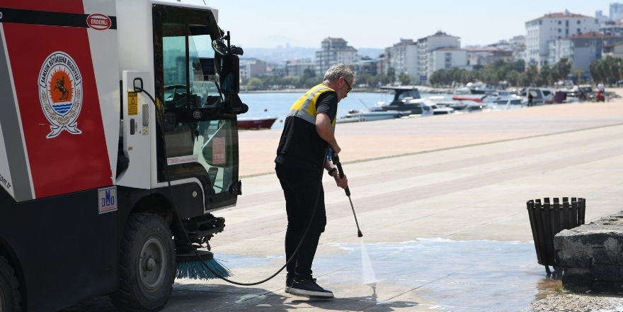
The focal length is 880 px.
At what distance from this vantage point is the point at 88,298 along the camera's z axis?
5.94 meters

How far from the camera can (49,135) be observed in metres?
5.43

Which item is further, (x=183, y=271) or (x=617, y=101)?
(x=617, y=101)

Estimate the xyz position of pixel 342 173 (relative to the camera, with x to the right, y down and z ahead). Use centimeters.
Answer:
(25, 14, 704)

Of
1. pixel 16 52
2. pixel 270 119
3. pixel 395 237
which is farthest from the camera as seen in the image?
pixel 270 119

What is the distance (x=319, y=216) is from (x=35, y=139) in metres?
2.54

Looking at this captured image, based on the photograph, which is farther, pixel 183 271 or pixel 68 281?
pixel 183 271

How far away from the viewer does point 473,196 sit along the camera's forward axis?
1362cm

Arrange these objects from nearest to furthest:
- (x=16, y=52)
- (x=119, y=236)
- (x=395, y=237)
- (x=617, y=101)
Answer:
(x=16, y=52)
(x=119, y=236)
(x=395, y=237)
(x=617, y=101)

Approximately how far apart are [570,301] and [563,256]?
1.44 feet

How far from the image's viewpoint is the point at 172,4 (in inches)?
264

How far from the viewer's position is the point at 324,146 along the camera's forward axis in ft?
23.3

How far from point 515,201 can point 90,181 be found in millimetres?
8366

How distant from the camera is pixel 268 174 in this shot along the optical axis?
17922 mm

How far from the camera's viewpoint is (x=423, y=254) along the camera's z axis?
888 cm

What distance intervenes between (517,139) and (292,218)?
20.8 m

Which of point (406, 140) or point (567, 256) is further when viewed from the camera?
point (406, 140)

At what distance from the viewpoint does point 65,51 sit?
18.5ft

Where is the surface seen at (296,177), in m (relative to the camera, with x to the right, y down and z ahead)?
(-0.12, 0.17, 7.03)

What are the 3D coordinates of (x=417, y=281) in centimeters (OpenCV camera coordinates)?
(91, 108, 756)

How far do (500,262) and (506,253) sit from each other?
520 mm

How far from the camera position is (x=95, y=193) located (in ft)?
19.3

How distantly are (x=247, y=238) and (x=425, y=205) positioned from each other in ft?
11.7
